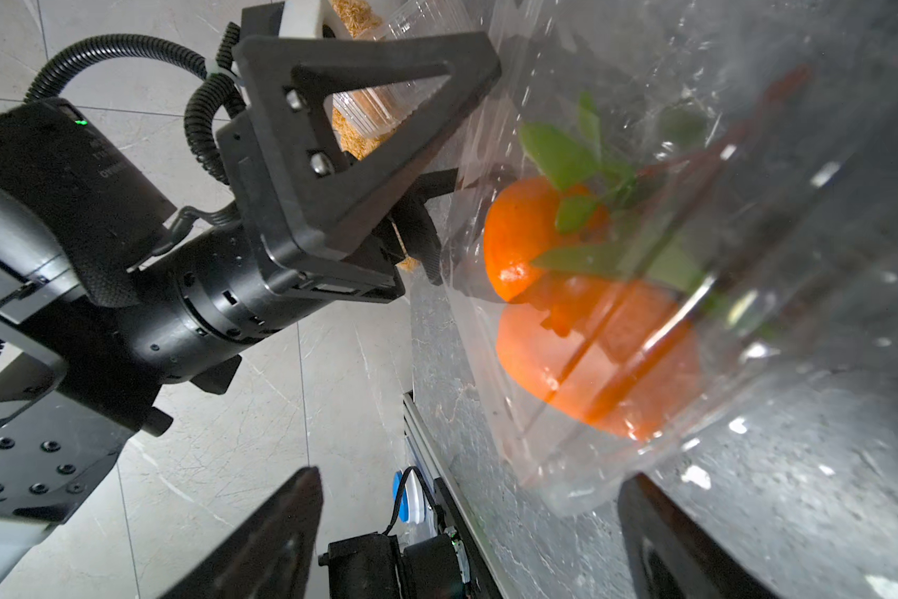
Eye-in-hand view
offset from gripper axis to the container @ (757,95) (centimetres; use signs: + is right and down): [9.0, -8.8]
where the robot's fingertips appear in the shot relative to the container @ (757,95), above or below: below
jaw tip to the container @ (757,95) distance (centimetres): 14.1
